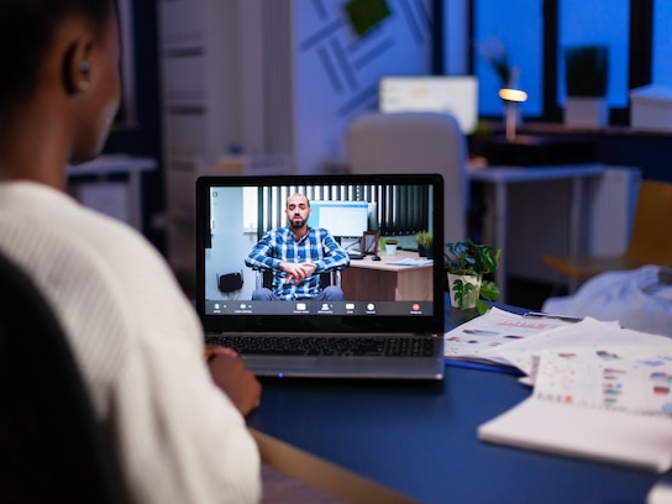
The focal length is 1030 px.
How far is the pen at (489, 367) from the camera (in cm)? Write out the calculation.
Edge pixels: (444, 361), (522, 372)
Real size across the view ~ 11.4 cm
Size in the image = sqrt((522 - 444)**2 + (372 - 361)**2) = 79 px
Distance = focal length * real size / size in the image = 1030 * 11.4 / 79 = 148.6 cm
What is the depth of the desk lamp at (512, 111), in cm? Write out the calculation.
Edge pixels: (504, 87), (513, 141)
Real size across the view ~ 27.0 cm
Size in the image = sqrt((513 - 504)**2 + (141 - 87)**2) = 55 px
Distance = focal length * real size / size in the image = 1030 * 27.0 / 55 = 505.6 cm
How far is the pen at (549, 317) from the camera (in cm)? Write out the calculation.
Edge pixels: (524, 314), (582, 320)
Real size across the view ~ 10.0 cm
Size in the image = sqrt((582 - 524)**2 + (320 - 314)**2) = 58 px
Distance = focal length * real size / size in the image = 1030 * 10.0 / 58 = 177.6 cm
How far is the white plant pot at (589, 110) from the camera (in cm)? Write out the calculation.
Edge pixels: (564, 112), (608, 112)
Real size across the view ~ 20.6 cm
Size in the image = 608 - 564 = 44 px
Distance = focal length * real size / size in the image = 1030 * 20.6 / 44 = 482.2 cm
